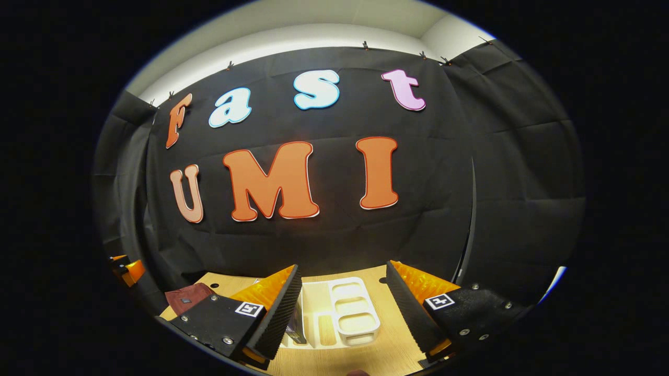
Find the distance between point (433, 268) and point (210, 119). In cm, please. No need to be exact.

My estimate is 146 centimeters.

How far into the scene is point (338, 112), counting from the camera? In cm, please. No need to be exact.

59 centimeters or so.

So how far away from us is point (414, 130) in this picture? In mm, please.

Approximately 624 millimeters.

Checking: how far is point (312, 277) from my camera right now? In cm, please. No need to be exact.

Roughly 70 centimeters.

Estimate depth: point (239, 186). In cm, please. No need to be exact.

About 57 centimeters.

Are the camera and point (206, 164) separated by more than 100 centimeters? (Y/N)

N.

